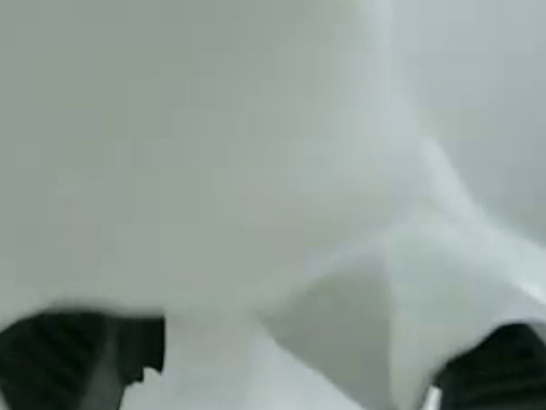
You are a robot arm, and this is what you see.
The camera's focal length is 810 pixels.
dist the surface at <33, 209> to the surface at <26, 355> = 40mm
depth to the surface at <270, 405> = 144mm
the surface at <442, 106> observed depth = 154mm
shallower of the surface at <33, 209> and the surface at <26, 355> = the surface at <26, 355>
